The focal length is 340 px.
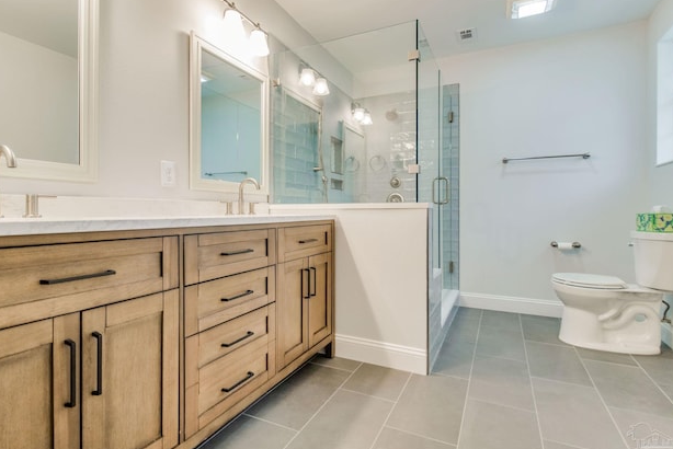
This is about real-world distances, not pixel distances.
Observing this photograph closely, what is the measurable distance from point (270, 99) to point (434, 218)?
1.39m

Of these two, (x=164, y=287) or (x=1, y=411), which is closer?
(x=1, y=411)

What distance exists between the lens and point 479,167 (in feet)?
10.4

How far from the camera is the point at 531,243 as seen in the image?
9.82 ft

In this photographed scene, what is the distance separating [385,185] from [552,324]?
179 cm

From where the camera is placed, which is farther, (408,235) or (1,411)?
(408,235)

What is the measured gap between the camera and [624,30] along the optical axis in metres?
2.70

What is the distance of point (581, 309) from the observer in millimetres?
2270

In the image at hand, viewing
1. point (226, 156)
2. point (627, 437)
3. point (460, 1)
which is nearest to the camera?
point (627, 437)

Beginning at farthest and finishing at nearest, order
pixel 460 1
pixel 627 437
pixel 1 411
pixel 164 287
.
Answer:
pixel 460 1, pixel 627 437, pixel 164 287, pixel 1 411

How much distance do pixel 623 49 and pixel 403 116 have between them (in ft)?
6.52

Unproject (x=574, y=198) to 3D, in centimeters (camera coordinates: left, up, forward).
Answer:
(-201, 22, 285)

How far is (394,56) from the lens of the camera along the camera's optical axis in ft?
7.55

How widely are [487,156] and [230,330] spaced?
2.78 meters

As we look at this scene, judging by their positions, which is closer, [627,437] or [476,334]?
[627,437]

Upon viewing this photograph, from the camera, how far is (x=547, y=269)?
9.68ft

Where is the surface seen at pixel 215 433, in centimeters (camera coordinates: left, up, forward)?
(48, -82, 133)

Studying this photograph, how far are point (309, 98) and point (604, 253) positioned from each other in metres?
2.72

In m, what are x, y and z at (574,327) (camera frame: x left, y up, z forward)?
(-1.62, -0.70, 2.28)

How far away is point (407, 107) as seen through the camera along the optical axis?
225 centimetres

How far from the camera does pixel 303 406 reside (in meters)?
1.52

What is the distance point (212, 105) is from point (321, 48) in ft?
3.71

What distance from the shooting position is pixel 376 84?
259 cm
